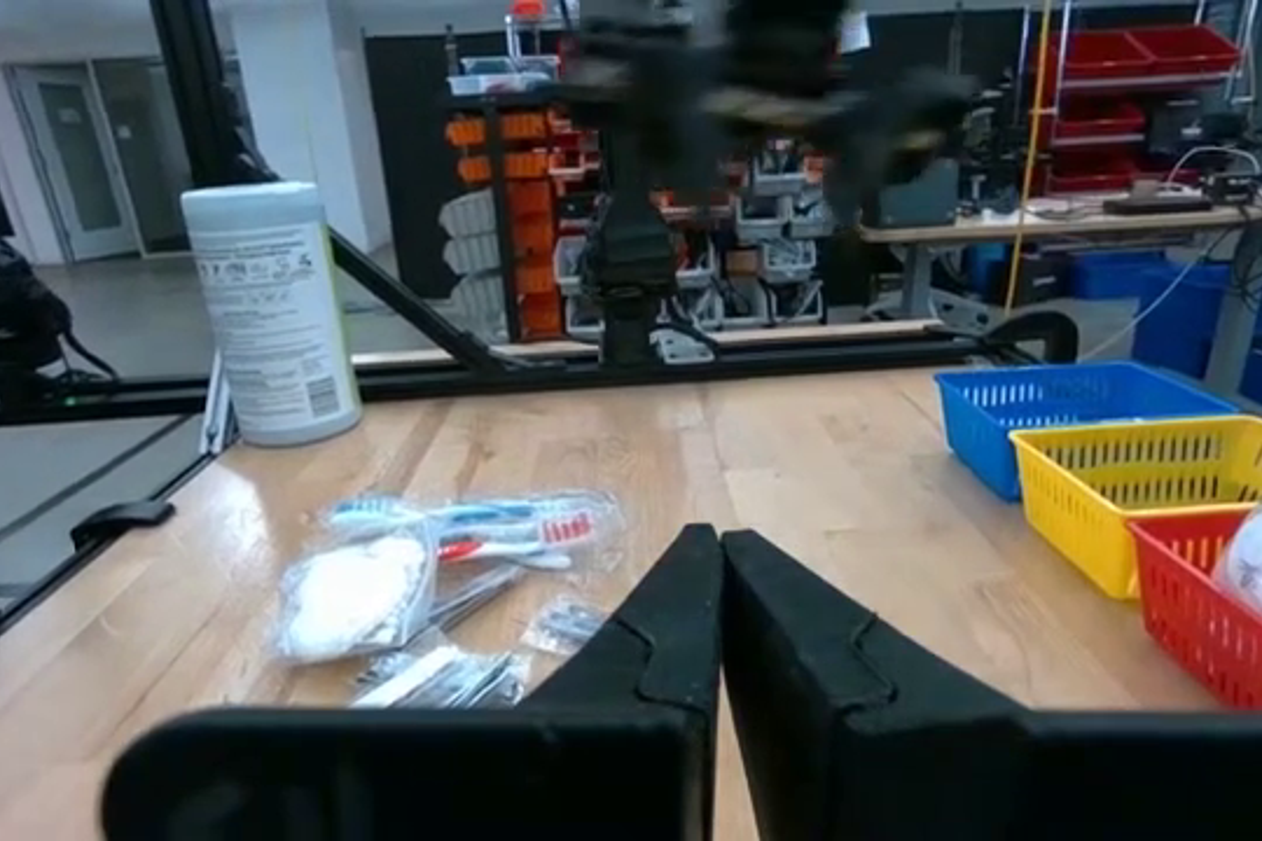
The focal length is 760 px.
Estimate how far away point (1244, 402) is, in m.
2.694
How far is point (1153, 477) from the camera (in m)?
0.461
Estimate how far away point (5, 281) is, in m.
0.679
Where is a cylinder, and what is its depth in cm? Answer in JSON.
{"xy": [272, 314], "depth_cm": 60.3}
